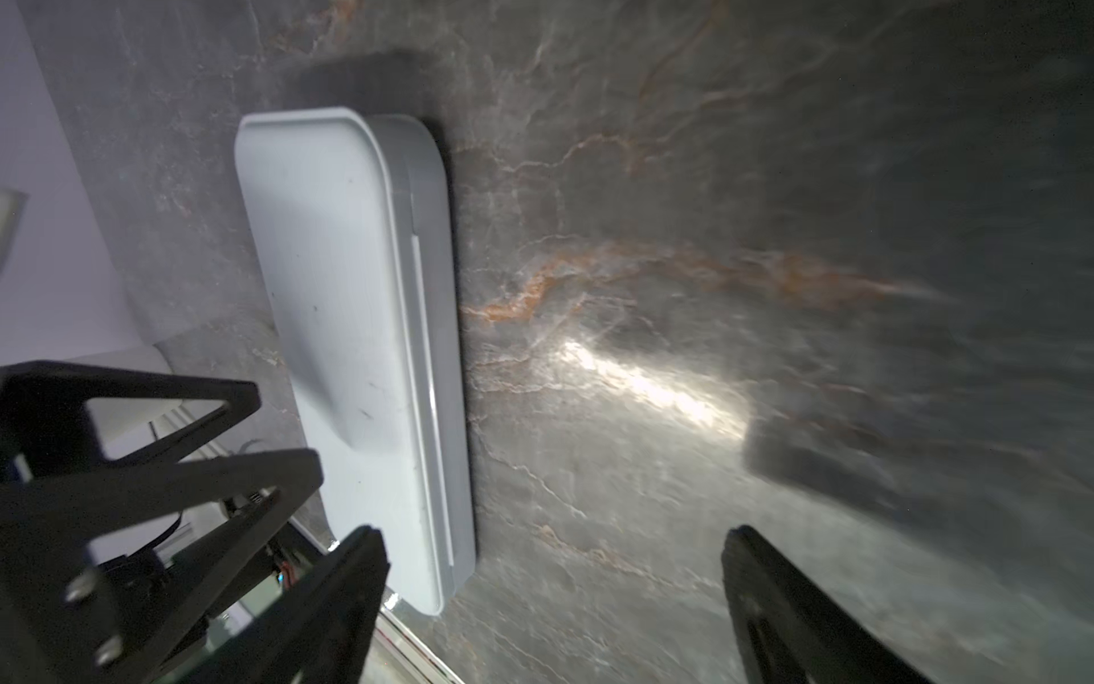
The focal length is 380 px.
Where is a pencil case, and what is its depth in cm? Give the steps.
Position in the image: (355, 297)
Opposite edges: (325, 108), (446, 602)
Apparent span = √((446 − 325)² + (602 − 108)²) = 509 px
True span ≈ 18.1 cm
Depth = focal length × true span ÷ apparent span = 380 × 18.1 ÷ 509 = 13.5 cm
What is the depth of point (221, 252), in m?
0.23
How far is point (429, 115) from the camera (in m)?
0.12
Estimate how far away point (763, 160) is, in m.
0.09
